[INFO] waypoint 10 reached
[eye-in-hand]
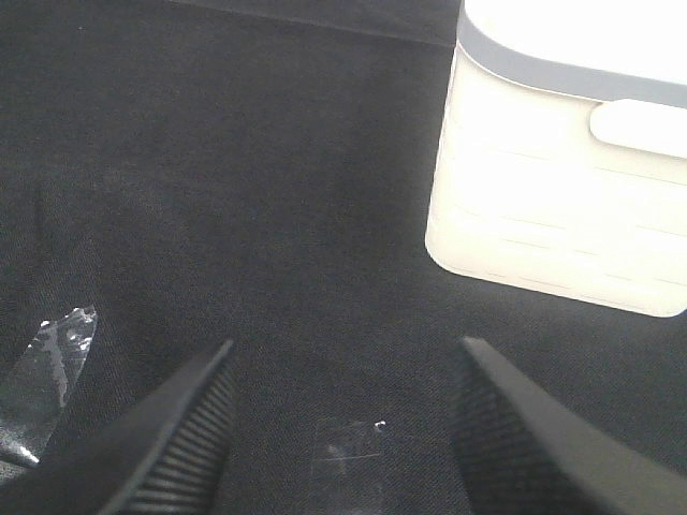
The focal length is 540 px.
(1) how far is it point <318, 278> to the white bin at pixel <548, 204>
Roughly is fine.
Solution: 18 cm
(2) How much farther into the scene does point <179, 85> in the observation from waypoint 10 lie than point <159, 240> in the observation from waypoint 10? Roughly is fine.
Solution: 13 cm
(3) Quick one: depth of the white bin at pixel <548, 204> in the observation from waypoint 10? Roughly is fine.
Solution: 36 cm
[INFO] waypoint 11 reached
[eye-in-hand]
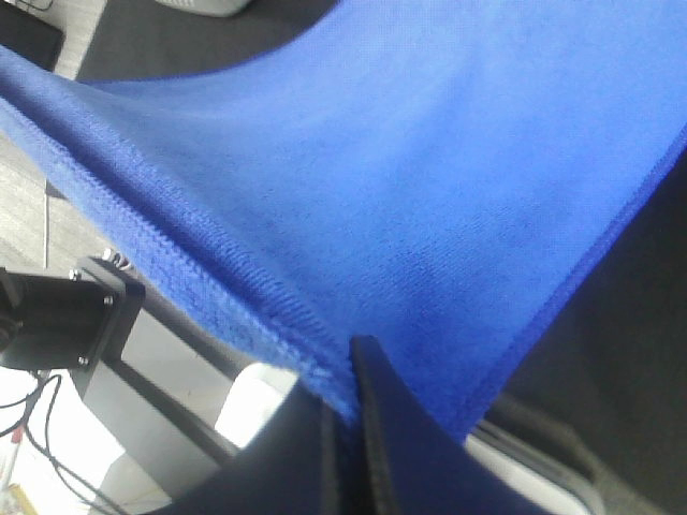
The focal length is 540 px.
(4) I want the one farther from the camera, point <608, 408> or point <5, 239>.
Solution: point <5, 239>
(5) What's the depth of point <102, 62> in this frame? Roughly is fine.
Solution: 70 cm
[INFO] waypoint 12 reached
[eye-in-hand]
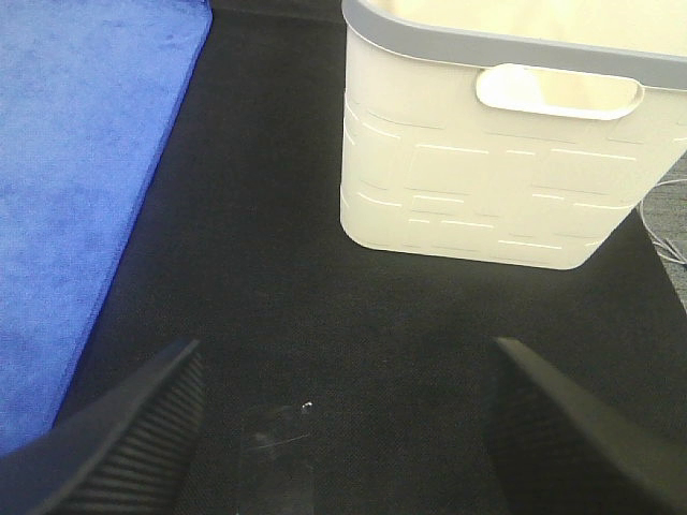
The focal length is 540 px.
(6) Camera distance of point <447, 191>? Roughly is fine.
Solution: 38 cm
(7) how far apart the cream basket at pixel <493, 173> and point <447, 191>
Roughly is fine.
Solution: 3 cm
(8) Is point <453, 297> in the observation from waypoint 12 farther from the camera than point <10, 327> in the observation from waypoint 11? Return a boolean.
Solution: false
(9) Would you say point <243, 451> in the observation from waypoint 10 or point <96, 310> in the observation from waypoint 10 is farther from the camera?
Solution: point <96, 310> in the observation from waypoint 10
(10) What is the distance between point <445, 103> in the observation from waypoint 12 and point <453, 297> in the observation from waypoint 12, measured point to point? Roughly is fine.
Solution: 17 cm
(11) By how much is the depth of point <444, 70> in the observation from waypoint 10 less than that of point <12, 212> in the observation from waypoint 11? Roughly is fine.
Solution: 149 cm
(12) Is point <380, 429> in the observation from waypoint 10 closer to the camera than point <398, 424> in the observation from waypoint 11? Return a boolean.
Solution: false
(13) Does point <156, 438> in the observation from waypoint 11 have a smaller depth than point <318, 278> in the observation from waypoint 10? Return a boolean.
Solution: false
